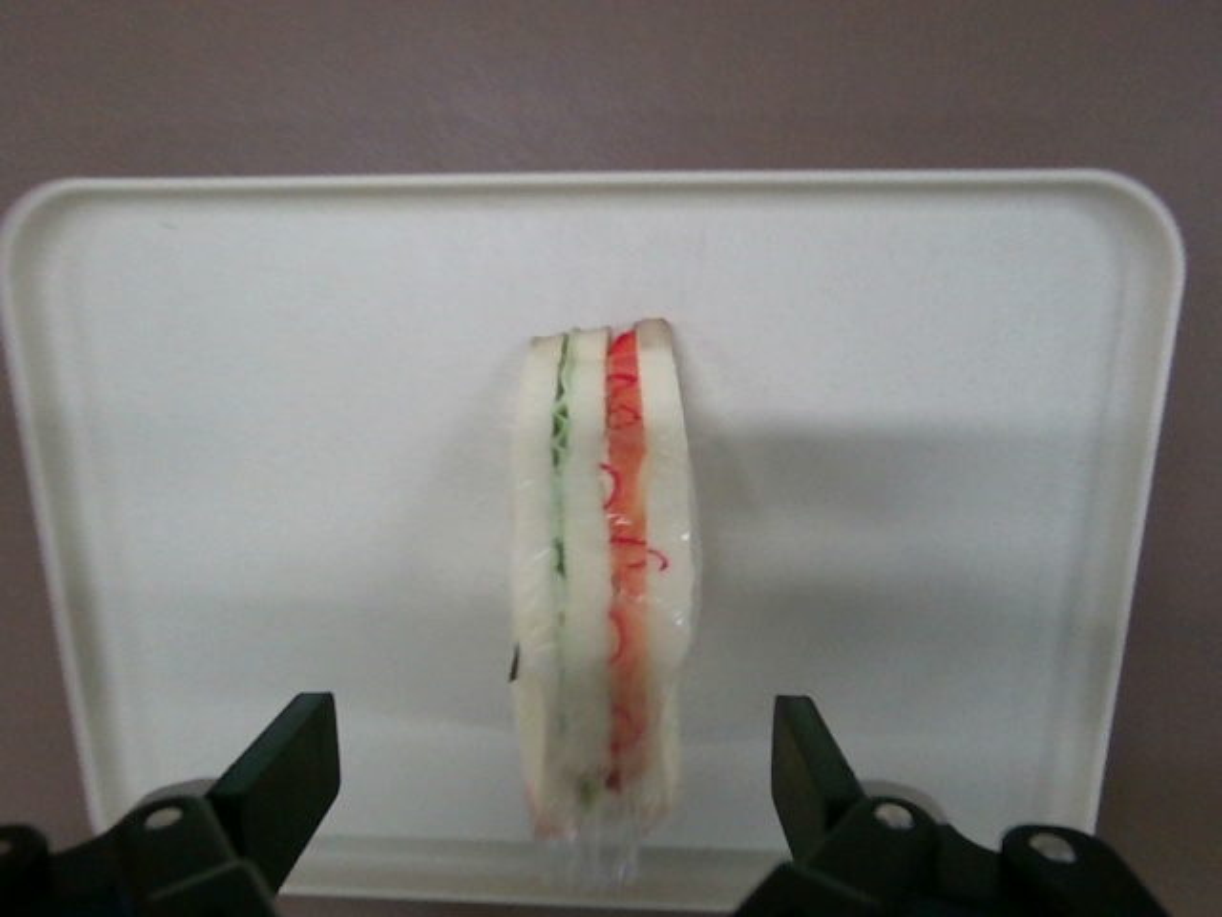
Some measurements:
Which way in the image, up or down, should the robot move the sandwich to put it at the tray seen at column 231, row 421?
up
With the gripper camera view in mind, would the sandwich be narrower than 6 cm? Answer yes or no.
Yes
For the tray seen at column 231, row 421, the stationary target, which direction must the sandwich be moved horizontally in the image?
left
